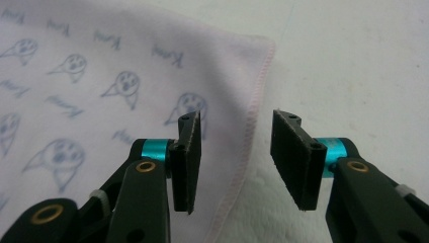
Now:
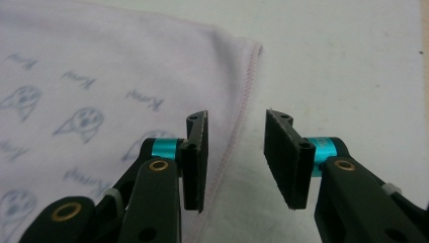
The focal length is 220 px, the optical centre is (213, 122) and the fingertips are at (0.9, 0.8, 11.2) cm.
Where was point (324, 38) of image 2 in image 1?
[360, 24]
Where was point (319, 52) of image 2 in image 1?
[356, 36]
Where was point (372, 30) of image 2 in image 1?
[407, 18]
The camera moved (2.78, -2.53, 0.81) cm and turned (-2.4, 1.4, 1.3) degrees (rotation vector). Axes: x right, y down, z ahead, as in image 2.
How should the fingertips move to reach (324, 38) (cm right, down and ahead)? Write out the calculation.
Same point in image 1: (360, 24)
Lens distortion: small
Corrected for the turn = (360, 24) rotated by (2.4, -1.4, -1.3) degrees = (353, 11)
Disparity in x = 353 - 324 = 29 px
Pixels from centre = 353 - 213 = 140 px
Depth = (focal length * move right - pixels from centre * move ahead) / disparity = (220 * 2.78 - 140 * 0.81) / 29 = (611.6 - 113.4) / 29 = 498.2 / 29 = 17.2 cm
Right of the camera = (x - centre x) * depth / focal length = (324 - 213) * 17.2 / 220 = 8.7 cm
Down from the camera = (y - centre y) * depth / focal length = (38 - 122) * 17.2 / 220 = -6.6 cm
From the fingertips = (right, down, depth) - fingertips = (8.7, -6.6, 17.2) - (0.9, 0.8, 11.2) = (7.8, -7.4, 6.0) cm
Between the fingers? no
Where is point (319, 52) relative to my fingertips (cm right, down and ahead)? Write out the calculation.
Same point in image 1: (356, 36)
Lens distortion: small
Corrected for the turn = (356, 36) rotated by (2.4, -1.4, -1.3) degrees = (349, 23)
Disparity in x = 349 - 319 = 30 px
Pixels from centre = 349 - 213 = 136 px
Depth = (focal length * move right - pixels from centre * move ahead) / disparity = (220 * 2.78 - 136 * 0.81) / 30 = (611.6 - 110.16) / 30 = 501.44 / 30 = 16.7 cm
Right of the camera = (x - centre x) * depth / focal length = (319 - 213) * 16.7 / 220 = 8.0 cm
Down from the camera = (y - centre y) * depth / focal length = (52 - 122) * 16.7 / 220 = -5.3 cm
From the fingertips = (right, down, depth) - fingertips = (8.0, -5.3, 16.7) - (0.9, 0.8, 11.2) = (7.1, -6.1, 5.5) cm
Between the fingers? no
